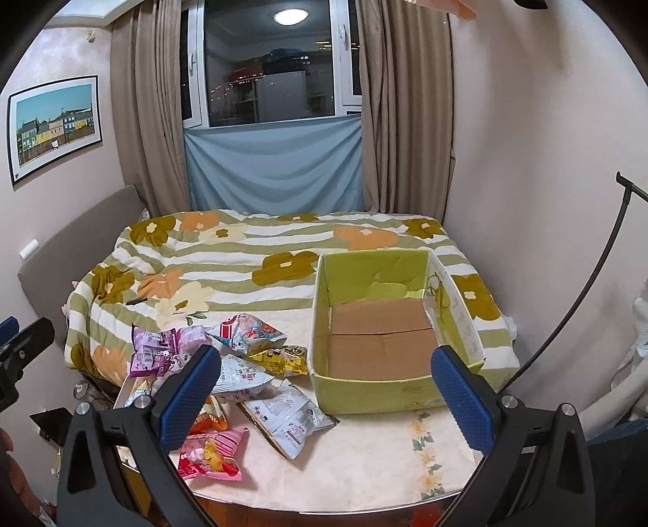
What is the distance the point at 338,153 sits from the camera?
1.525 metres

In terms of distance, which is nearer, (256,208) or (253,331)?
(253,331)

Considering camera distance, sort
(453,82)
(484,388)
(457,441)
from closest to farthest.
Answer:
(484,388) < (457,441) < (453,82)

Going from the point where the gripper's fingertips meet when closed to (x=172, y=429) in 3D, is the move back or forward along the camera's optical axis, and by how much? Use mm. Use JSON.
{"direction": "back", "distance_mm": 68}

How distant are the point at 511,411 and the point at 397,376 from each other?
0.396 meters

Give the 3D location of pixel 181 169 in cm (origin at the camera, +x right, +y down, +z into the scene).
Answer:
(-101.2, -75.7, 142.1)

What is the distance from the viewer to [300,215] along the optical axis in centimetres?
147.8

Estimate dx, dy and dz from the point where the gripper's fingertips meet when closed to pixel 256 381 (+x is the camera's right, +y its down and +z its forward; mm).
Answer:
(-100, 113, 198)

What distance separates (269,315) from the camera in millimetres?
593

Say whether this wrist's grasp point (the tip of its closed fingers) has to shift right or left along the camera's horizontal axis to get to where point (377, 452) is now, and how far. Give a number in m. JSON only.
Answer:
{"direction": "right", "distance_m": 0.080}

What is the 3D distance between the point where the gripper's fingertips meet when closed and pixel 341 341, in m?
0.382

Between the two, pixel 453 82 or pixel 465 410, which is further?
pixel 453 82

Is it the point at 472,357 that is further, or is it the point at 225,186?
the point at 225,186

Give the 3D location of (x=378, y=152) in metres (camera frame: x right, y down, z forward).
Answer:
(0.333, -0.781, 1.398)

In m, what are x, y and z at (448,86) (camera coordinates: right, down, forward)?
(0.815, -1.262, 1.131)

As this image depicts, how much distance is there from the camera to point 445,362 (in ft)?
0.322

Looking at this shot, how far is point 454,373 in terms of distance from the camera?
0.292 ft

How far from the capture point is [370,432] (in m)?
0.340

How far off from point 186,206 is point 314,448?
5.822ft

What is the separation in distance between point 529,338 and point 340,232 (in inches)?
39.53

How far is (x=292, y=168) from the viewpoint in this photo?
157.3 centimetres

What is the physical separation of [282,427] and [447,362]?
0.289m

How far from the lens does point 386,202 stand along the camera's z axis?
1.554 m

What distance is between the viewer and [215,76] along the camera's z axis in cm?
121.4

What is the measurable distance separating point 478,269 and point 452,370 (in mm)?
1338

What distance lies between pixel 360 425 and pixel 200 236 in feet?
4.142

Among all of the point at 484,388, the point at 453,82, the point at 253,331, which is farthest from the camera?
the point at 453,82
